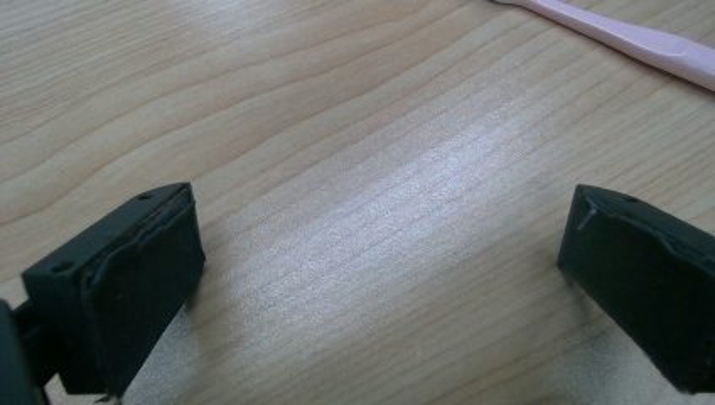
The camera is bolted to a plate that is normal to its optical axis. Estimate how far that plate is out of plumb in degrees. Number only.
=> 67
